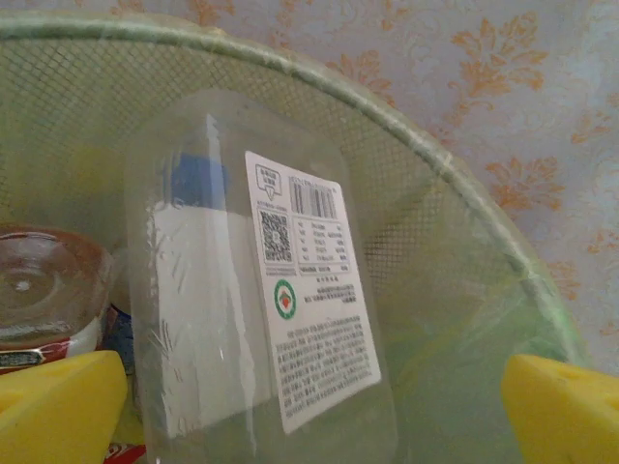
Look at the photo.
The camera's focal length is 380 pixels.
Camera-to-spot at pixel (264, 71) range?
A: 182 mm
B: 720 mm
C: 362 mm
A
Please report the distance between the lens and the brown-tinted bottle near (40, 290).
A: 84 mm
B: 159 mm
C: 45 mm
B
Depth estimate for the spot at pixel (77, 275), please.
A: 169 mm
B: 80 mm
A
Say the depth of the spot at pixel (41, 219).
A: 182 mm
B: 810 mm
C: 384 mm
A
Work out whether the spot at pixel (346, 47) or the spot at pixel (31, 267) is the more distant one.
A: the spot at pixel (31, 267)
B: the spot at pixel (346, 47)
B
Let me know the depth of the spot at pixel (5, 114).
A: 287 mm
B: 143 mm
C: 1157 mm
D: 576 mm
B
